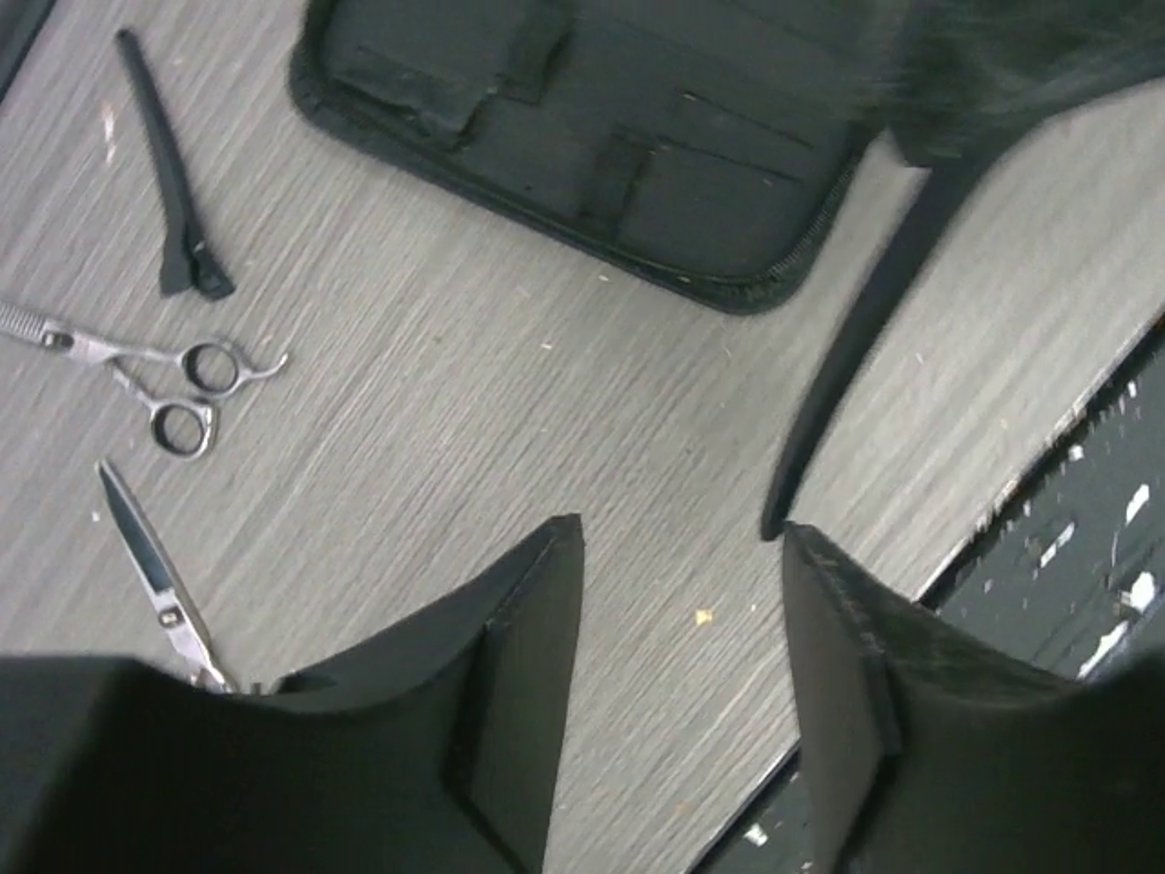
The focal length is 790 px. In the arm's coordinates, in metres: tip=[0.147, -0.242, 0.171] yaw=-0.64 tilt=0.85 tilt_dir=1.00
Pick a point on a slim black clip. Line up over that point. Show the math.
Slim black clip: pixel (192, 268)
Spot straight below the gripper: (717, 476)
Error right in the picture ~ -0.204 m
Error up in the picture ~ 0.081 m
Picture right, in the arm's axes = (cos(yaw), sin(yaw)) = (cos(-0.64), sin(-0.64)) = (0.802, -0.597)
Picture up, in the arm's axes = (-sin(yaw), cos(yaw)) = (0.597, 0.802)
Move = error right * picture right + error up * picture up = -0.204 * (0.802, -0.597) + 0.081 * (0.597, 0.802) = (-0.115, 0.187) m
Goal = tip + move = (0.147, -0.242) + (-0.115, 0.187) = (0.032, -0.055) m
Length of the move = sqrt((-0.115)**2 + 0.187**2) = 0.220 m
Lined up already (within 0.02 m)? 0.220 >= 0.02, so no
